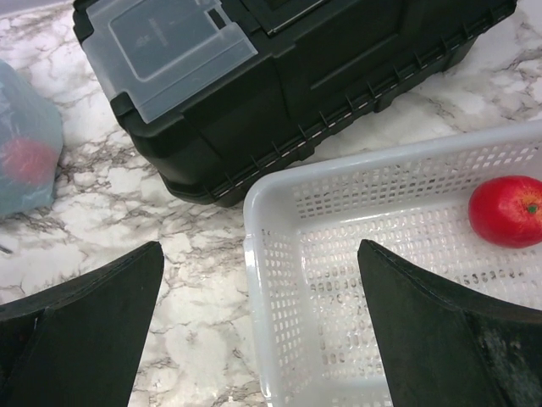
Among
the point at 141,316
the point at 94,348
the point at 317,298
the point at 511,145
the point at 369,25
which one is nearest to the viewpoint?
the point at 94,348

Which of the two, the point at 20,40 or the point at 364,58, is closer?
the point at 364,58

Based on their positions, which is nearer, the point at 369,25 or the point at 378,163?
the point at 369,25

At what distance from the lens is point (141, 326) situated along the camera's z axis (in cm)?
12.4

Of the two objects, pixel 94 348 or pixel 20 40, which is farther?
pixel 20 40

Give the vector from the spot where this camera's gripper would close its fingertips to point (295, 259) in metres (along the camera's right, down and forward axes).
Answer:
(0.033, 0.045, 0.254)

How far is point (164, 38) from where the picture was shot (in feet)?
0.888

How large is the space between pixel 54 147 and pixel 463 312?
22.14 inches

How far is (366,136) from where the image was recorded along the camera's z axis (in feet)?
1.435

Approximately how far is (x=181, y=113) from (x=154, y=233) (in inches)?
9.82

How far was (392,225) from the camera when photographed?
40.2 centimetres

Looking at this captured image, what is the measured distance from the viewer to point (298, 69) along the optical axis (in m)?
0.268

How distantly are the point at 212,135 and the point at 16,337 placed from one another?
0.232m

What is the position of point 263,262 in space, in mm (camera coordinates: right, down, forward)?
(-9, 55, 320)

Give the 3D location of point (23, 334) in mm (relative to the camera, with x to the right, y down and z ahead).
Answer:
(-51, 26, 66)

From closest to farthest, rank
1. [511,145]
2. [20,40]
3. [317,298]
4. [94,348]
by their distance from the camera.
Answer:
[94,348]
[511,145]
[317,298]
[20,40]

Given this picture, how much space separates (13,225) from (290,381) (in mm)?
472

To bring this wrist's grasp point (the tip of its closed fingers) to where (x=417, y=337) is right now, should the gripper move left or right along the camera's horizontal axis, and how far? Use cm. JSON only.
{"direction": "right", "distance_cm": 4.5}

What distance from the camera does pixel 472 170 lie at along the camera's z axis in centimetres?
34.6

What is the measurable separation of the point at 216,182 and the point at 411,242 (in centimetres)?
23.8

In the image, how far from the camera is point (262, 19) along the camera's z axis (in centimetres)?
25.9

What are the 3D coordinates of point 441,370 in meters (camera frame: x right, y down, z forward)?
(0.039, 0.038, 0.076)

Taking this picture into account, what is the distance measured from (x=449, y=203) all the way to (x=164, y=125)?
330 mm

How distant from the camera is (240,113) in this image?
0.908 ft

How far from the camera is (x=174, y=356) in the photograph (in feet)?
1.349

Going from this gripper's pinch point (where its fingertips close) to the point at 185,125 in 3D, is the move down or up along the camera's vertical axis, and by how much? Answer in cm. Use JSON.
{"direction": "up", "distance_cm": 8.1}

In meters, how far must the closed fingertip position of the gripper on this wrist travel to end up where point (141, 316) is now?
0.055
